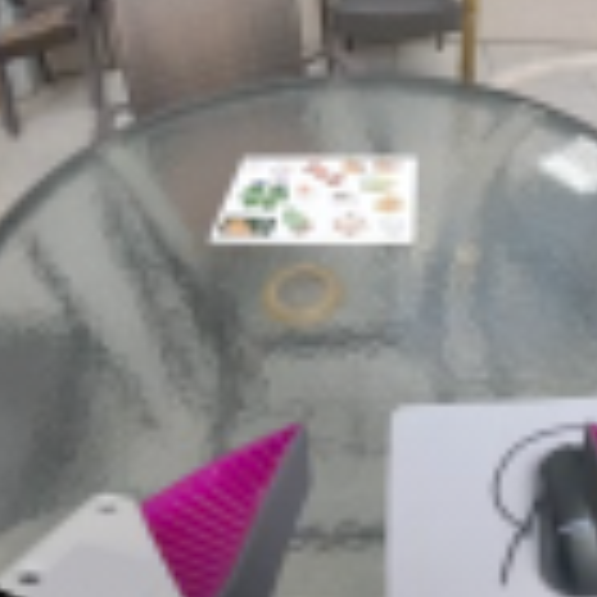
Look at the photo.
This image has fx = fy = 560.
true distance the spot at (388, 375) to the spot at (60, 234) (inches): 17.5
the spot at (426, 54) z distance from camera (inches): 93.2
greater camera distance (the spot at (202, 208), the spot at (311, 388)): spot at (202, 208)
